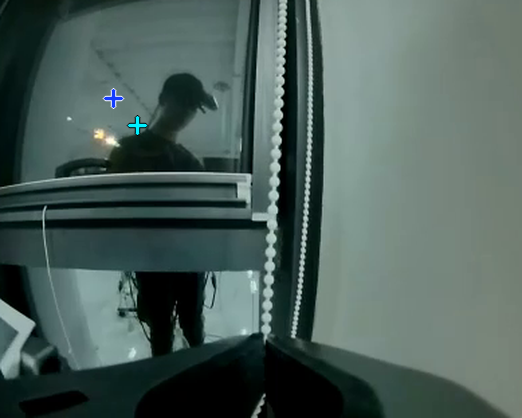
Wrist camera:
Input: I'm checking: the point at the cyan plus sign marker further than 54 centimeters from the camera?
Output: no
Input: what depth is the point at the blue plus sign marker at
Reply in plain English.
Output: Looking through the camera, the point at the blue plus sign marker is about 25.8 centimeters away.
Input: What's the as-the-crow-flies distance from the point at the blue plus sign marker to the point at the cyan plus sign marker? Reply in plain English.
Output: The segment joining the point at the blue plus sign marker and the point at the cyan plus sign marker has a length of 7.0 centimeters.
